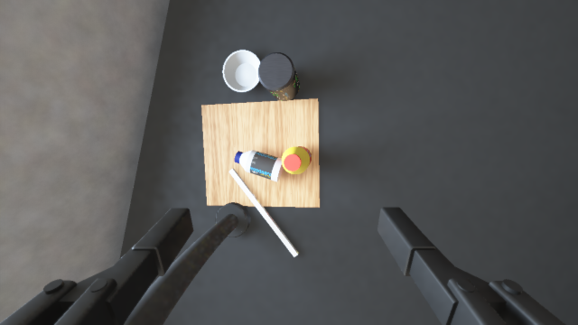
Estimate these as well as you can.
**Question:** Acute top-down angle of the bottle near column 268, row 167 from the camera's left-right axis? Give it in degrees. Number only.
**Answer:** 17

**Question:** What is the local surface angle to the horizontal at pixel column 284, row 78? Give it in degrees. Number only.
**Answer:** 1

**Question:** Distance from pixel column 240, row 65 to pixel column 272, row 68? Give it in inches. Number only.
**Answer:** 6.3

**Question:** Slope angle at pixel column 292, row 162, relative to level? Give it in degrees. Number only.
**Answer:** 0

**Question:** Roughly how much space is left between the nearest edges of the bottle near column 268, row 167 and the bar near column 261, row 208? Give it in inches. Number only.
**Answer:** 1.1

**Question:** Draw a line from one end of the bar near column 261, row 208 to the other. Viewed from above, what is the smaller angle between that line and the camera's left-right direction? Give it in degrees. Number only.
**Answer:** 52

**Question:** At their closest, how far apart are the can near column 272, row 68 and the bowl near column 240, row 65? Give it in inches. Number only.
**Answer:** 0.7

